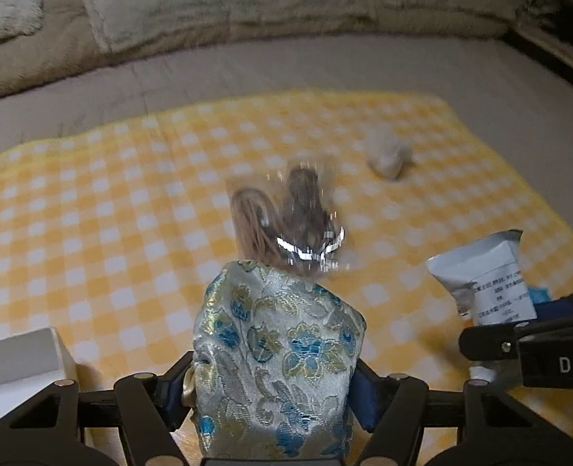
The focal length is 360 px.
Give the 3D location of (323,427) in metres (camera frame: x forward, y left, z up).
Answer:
(0.100, -0.012, -0.059)

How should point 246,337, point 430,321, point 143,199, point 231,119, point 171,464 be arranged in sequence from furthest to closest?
point 231,119 > point 143,199 > point 430,321 > point 246,337 > point 171,464

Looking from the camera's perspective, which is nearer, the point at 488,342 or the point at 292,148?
the point at 488,342

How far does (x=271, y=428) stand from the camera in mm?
96

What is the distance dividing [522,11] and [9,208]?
70.19 inches

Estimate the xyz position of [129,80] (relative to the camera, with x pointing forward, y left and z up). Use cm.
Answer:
(56.0, 27.2, 27.8)

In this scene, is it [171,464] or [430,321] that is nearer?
[171,464]

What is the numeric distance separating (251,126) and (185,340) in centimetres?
30.0

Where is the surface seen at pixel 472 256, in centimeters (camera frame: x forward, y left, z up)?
(19.4, -11.0, -1.1)

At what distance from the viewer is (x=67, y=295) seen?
0.867 ft

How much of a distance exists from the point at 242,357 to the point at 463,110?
26.17 inches

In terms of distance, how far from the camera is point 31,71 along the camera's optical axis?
0.52 m

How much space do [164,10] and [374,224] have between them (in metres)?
0.62

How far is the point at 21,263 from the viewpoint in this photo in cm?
27.6

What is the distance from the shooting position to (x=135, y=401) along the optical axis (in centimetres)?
7.9

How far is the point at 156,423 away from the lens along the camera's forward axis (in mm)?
70

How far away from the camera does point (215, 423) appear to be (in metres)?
0.09

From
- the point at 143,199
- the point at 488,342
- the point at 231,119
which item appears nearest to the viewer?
the point at 488,342

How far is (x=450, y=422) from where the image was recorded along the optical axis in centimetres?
8.3

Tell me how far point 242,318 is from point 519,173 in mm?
548

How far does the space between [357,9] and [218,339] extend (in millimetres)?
957

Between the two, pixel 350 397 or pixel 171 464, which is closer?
pixel 171 464

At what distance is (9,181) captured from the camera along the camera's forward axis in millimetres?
346
